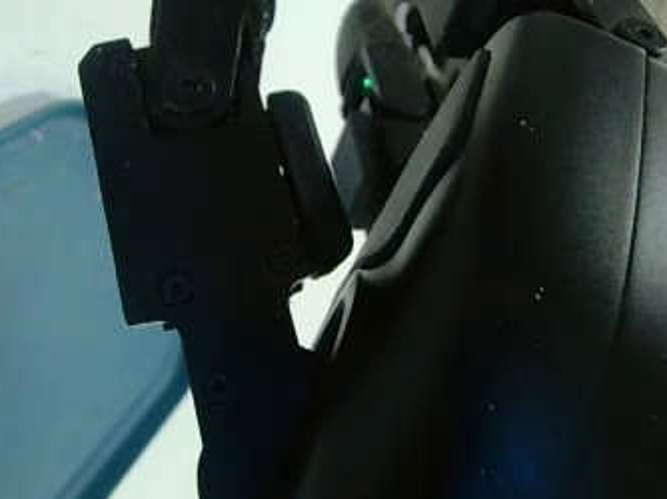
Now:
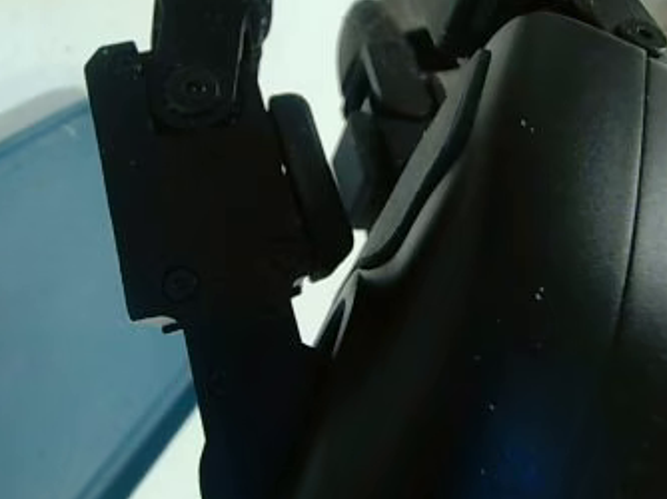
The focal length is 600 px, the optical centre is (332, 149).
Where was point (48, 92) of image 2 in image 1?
[17, 97]
